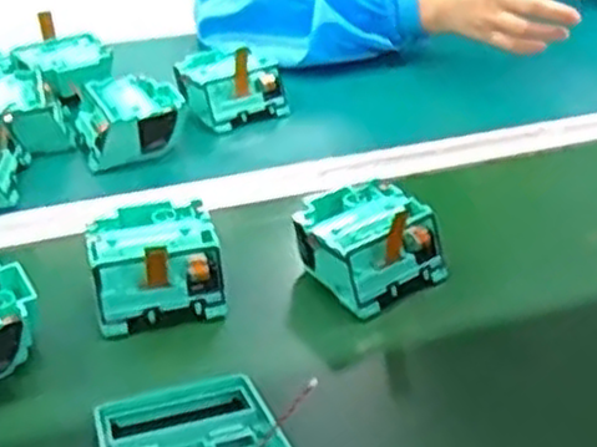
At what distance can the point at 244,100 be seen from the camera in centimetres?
73.2

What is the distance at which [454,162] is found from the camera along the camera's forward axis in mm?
692

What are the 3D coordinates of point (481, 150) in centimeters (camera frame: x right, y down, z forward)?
(14.7, -5.9, 70.8)

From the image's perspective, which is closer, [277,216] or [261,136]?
[277,216]

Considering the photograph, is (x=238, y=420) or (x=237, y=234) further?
(x=237, y=234)

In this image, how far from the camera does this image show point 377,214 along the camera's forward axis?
55.4 centimetres

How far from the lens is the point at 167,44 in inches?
35.26

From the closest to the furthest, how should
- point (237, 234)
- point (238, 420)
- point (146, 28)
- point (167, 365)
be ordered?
point (238, 420), point (167, 365), point (237, 234), point (146, 28)

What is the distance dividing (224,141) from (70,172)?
0.402ft

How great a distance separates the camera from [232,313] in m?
0.531

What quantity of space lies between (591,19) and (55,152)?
60.9 cm

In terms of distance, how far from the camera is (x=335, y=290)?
53.6 cm

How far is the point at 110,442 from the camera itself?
425mm

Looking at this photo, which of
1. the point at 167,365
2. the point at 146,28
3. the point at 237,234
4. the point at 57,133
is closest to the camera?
the point at 167,365

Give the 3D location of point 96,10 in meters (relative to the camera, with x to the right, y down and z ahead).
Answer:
(-0.328, -0.347, 1.458)

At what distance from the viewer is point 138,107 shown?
0.669 metres

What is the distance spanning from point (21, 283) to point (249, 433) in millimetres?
170

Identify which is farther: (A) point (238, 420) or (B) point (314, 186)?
(B) point (314, 186)

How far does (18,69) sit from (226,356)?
36.1 centimetres

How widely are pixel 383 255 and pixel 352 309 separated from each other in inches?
1.51

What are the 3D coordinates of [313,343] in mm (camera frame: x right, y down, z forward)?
(9, 68, 504)

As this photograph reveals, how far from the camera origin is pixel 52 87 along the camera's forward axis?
2.396 ft

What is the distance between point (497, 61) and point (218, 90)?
1.015 ft
